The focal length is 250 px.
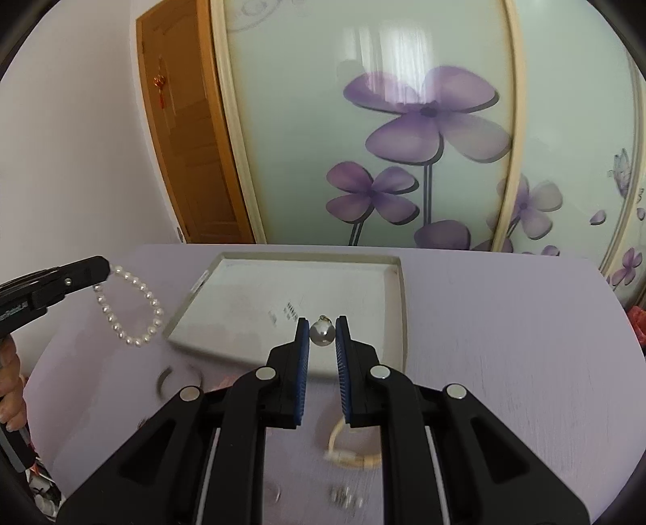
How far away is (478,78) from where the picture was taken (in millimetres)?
415

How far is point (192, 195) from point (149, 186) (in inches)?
15.45

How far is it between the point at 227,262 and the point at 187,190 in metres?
1.406

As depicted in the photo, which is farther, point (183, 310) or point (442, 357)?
point (183, 310)

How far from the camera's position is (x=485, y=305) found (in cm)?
28.6

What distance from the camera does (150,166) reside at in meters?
1.406

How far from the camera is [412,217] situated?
2.365 feet

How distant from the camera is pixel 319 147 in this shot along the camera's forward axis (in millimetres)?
642

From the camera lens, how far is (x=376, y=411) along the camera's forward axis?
6.5cm

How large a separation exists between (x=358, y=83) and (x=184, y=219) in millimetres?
1643

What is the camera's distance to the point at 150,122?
1.210 meters

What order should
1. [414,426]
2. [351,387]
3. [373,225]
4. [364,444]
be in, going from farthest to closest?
[373,225] → [364,444] → [351,387] → [414,426]

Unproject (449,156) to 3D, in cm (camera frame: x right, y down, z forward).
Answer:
(35.0, -29.1, 58.1)

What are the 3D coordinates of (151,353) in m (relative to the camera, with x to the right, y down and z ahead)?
(-0.244, 0.129, 0.276)

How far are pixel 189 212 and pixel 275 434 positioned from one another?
1766mm

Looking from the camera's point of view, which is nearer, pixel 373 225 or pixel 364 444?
pixel 364 444

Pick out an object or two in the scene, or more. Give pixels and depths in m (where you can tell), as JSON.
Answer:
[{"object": "shallow grey tray", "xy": [398, 307], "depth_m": 0.303}, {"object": "lilac tablecloth", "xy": [505, 343], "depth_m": 0.234}, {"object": "pearl bracelet", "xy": [128, 308]}, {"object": "cream watch", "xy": [351, 456], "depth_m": 0.157}, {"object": "single silver pearl pendant", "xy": [322, 332], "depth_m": 0.125}]

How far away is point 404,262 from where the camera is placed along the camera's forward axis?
0.381 m
